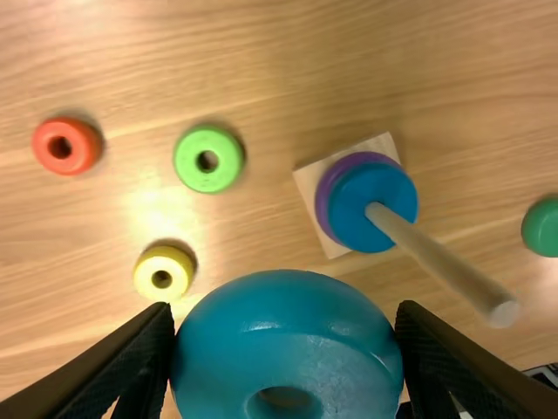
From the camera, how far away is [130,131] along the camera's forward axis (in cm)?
26.5

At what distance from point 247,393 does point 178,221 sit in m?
0.231

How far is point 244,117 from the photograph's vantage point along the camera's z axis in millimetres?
272

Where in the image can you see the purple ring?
(330, 173)

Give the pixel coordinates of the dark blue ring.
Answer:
[352, 188]

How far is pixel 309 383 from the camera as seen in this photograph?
2.93 inches

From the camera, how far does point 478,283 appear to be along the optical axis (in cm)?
12.9

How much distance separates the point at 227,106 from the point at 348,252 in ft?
0.546

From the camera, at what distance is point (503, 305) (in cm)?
11.8

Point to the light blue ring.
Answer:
(289,348)

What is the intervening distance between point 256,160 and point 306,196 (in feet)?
0.168

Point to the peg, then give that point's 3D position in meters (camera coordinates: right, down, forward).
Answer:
(445, 267), at (0.071, 0.026, 0.147)

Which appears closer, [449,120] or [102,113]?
[102,113]

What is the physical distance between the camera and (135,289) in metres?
0.303

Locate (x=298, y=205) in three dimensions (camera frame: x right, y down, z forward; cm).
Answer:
(1.4, -0.2, 29.7)

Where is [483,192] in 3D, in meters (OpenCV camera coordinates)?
(0.186, -0.014, 0.312)

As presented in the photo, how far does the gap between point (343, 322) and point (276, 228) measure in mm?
228

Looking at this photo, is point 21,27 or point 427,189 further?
point 427,189

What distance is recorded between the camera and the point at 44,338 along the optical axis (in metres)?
0.307

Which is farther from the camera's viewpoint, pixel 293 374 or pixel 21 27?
pixel 21 27

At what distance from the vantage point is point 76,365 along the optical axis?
0.200 ft
